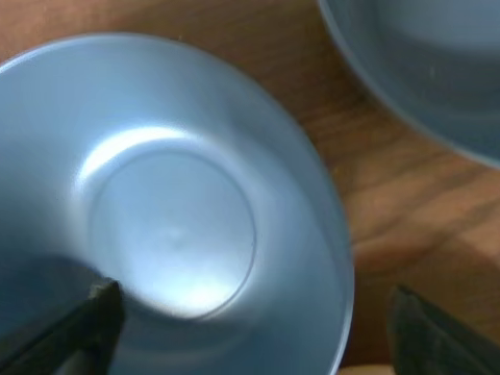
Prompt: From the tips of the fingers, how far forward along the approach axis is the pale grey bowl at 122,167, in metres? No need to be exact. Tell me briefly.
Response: 0.10 metres or so.

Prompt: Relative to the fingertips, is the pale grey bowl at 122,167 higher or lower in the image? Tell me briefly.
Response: In the image, the pale grey bowl at 122,167 appears higher than the fingertips.

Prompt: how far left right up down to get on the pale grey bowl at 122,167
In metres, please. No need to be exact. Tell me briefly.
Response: Shift 0.07 metres left and 0.00 metres up.

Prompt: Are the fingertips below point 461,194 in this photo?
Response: Yes.

